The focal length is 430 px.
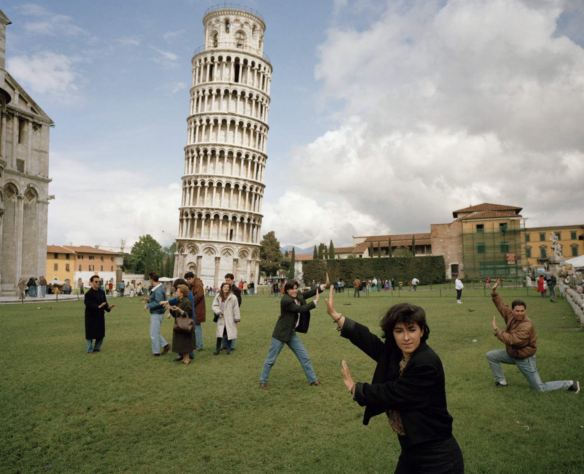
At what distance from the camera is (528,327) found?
6448 mm

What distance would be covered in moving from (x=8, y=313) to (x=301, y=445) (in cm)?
2136

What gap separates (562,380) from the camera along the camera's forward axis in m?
7.22

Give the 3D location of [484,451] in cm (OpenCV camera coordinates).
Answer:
(220, 246, 487)

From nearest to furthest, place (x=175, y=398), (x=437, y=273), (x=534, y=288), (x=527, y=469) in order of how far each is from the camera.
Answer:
(x=527, y=469), (x=175, y=398), (x=534, y=288), (x=437, y=273)

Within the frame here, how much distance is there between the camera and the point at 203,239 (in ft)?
199

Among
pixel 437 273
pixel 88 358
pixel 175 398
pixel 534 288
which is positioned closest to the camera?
pixel 175 398

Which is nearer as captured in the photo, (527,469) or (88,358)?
(527,469)

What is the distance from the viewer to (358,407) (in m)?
6.64

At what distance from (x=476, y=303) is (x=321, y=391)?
19519 millimetres

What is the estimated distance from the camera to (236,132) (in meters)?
61.7

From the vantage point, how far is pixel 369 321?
656 inches

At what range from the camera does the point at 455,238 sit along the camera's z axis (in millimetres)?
59361

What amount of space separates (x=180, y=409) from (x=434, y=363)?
5.09 meters

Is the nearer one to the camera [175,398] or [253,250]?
[175,398]

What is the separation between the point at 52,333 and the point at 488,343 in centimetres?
1345

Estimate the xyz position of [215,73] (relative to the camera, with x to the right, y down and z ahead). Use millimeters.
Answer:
(-11032, -23735, 62104)

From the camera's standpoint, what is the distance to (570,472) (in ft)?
14.2

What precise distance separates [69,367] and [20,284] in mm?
26566

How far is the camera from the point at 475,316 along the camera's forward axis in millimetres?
17238

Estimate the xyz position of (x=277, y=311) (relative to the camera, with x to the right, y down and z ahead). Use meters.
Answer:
(-0.79, 3.95, 22.66)

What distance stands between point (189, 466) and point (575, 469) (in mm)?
4069

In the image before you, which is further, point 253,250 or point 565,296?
point 253,250
